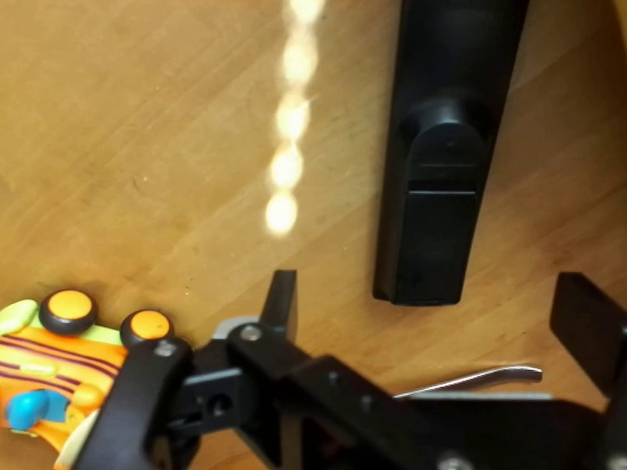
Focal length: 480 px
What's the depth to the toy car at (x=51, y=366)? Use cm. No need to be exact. 26 cm
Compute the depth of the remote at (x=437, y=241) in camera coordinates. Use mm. 243 mm
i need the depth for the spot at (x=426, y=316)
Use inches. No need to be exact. 12 in
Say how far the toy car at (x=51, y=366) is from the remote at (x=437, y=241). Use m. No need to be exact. 0.21 m
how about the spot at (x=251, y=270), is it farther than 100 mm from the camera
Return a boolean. true
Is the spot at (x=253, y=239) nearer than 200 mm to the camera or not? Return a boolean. false
